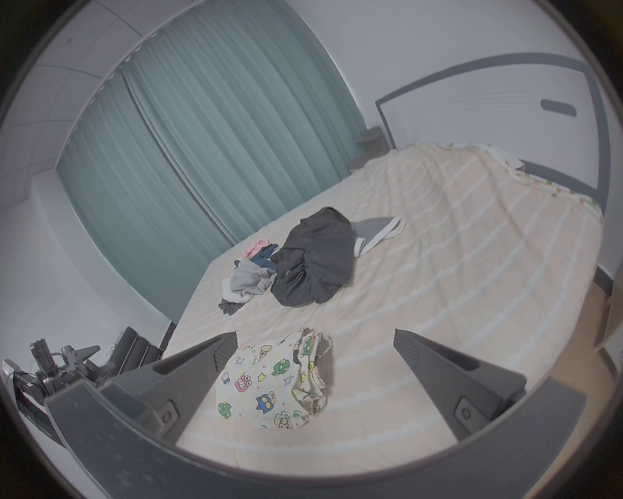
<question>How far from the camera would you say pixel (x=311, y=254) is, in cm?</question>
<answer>47.6 cm</answer>
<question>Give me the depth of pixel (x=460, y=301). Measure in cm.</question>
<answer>25.0 cm</answer>
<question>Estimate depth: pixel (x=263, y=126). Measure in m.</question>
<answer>1.236 m</answer>
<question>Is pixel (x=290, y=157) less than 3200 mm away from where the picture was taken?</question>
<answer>yes</answer>
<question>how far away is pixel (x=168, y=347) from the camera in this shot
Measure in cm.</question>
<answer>68.5 cm</answer>
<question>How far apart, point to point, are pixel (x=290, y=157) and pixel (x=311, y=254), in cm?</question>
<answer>127.8 cm</answer>
